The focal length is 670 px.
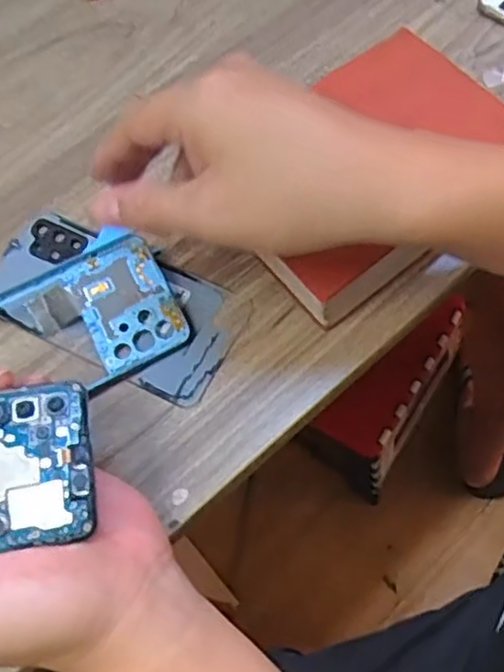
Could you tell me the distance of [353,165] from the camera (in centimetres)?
26.1

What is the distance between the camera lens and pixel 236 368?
1.211ft

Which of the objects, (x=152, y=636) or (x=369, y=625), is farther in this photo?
(x=369, y=625)

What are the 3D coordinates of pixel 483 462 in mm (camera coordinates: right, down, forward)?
(341, 186, 950)

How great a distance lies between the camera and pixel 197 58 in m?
0.470

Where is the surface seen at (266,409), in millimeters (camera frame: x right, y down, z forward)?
(9, 39, 359)

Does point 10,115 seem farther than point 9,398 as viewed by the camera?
Yes

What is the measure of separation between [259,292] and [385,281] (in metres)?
0.072

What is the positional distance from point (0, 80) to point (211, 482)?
1.079 feet

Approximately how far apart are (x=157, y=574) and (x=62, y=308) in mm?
165

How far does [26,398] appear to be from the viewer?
1.007 ft

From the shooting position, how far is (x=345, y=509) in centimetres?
104.1

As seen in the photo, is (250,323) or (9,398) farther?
(250,323)

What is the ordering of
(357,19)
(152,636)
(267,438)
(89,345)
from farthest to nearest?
1. (357,19)
2. (89,345)
3. (267,438)
4. (152,636)

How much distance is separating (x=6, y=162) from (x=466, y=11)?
0.329 meters

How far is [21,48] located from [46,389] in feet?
0.997

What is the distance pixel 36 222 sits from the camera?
427mm

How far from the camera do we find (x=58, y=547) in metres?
0.284

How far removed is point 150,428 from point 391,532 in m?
0.753

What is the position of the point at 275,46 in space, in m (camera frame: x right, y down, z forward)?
(0.018, -0.201, 0.459)

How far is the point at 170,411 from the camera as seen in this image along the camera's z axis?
1.203ft

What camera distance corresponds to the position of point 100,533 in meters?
0.300

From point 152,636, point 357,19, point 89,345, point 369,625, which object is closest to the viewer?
point 152,636
